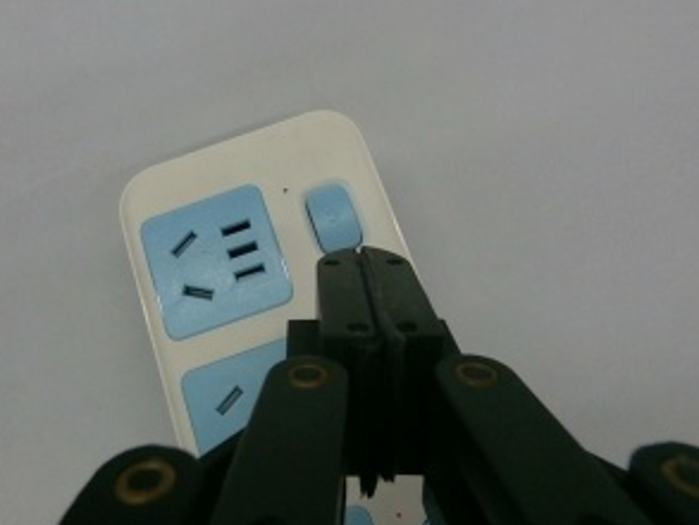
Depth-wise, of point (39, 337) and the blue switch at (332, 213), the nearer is the blue switch at (332, 213).
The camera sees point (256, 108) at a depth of 6.9in.
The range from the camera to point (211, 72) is 7.0in.
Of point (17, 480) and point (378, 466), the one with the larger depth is point (17, 480).
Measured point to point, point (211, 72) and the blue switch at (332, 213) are 3.2in apart.
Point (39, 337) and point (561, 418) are 6.4in apart.
